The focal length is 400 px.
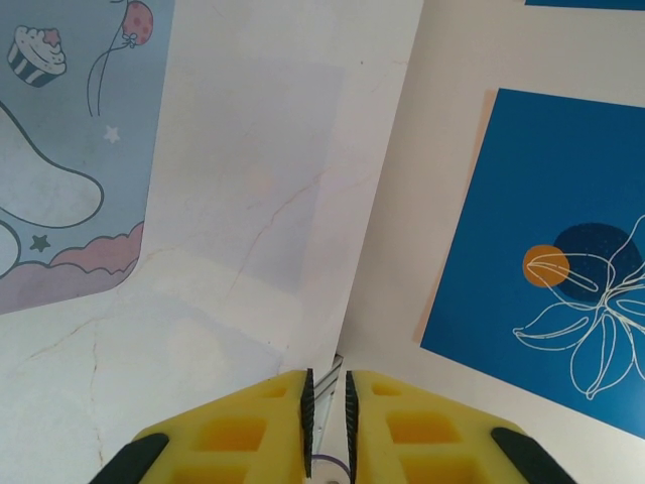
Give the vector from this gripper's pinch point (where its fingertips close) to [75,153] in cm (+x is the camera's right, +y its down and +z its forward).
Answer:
(-8.0, -6.2, 3.0)

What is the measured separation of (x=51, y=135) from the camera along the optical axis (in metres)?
0.116

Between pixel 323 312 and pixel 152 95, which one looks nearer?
pixel 152 95

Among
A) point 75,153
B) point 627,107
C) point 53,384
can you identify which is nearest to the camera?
point 75,153

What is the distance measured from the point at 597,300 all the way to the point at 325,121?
1.477 ft

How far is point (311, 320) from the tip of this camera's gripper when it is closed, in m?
0.454

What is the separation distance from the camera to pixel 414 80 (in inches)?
24.20

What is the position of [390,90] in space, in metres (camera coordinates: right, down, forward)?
(0.093, -0.209, 0.546)

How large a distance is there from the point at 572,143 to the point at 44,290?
2.017 feet

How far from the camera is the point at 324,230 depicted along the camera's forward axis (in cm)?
48.8

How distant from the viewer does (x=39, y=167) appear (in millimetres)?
116

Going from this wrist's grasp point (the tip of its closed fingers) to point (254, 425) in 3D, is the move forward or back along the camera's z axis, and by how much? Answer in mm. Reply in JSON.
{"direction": "back", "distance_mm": 22}

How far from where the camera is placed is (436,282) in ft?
2.094

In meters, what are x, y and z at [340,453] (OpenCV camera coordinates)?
(0.033, 0.412, 0.767)

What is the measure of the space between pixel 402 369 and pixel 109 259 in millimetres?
617

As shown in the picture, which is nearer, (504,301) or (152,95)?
(152,95)

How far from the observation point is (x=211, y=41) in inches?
9.94

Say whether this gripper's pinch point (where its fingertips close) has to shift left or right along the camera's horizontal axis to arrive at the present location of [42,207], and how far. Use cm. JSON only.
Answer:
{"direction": "left", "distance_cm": 8.7}

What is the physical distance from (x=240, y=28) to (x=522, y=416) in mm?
644

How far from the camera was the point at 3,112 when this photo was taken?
104 millimetres

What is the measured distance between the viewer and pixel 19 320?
0.198 metres

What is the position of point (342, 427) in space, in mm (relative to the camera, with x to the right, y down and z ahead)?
(36, 355, 756)

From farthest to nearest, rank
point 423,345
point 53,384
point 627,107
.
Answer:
point 423,345, point 627,107, point 53,384

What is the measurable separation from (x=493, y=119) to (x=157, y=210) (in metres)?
0.506

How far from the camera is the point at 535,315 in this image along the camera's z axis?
0.580 metres

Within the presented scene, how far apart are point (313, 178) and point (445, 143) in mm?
281

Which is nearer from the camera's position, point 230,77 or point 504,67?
point 230,77
